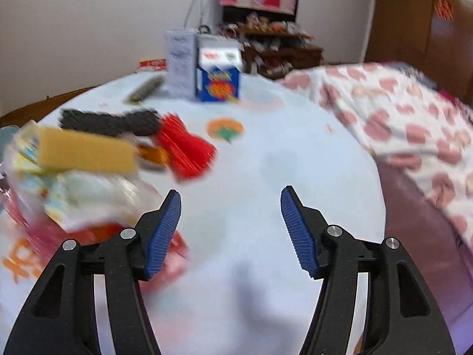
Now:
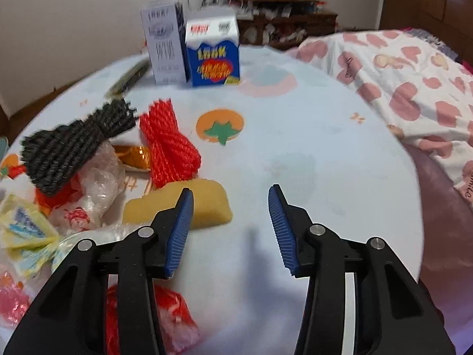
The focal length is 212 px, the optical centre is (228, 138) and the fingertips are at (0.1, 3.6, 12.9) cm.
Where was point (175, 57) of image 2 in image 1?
[188, 76]
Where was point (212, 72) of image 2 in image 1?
[218, 91]
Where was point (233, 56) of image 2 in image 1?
[235, 80]
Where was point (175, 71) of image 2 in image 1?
[186, 88]
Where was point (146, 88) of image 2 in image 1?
[161, 100]
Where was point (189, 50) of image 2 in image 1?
[203, 72]
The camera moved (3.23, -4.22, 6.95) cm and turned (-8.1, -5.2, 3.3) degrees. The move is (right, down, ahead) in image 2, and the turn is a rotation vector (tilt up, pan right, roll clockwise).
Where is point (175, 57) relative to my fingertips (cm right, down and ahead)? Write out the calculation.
In image 1: (188, 76)
Lens distortion: too large to triangulate
Estimated depth ≈ 29.5 cm
Right of the camera ≈ -8.0 cm
Down from the camera ≈ -12.3 cm
From the fingertips = (right, down, depth) - fingertips = (-8.0, -12.3, 29.5) - (0.1, 3.6, 12.9) = (-8.1, -15.9, 16.6) cm
Would the fingertips close on that exact spot? no
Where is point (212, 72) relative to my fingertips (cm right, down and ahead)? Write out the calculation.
In image 1: (218, 91)
Lens distortion: small
Without the rotation = (218, 91) rotated by (8.1, 5.2, -3.3) degrees = (234, 58)
Disparity in x = 234 - 212 = 22 px
Pixels from centre = 234 - 228 = 6 px
Depth = (focal length * move right - pixels from centre * move ahead) / disparity = (212 * 3.23 - 6 * 6.95) / 22 = (684.76 - 41.7) / 22 = 643.06 / 22 = 29.2 cm
Right of the camera ≈ -2.2 cm
Down from the camera ≈ -9.5 cm
From the fingertips = (right, down, depth) - fingertips = (-2.2, -9.5, 29.2) - (0.1, 3.6, 12.9) = (-2.3, -13.1, 16.3) cm
Would the fingertips close on that exact spot? no
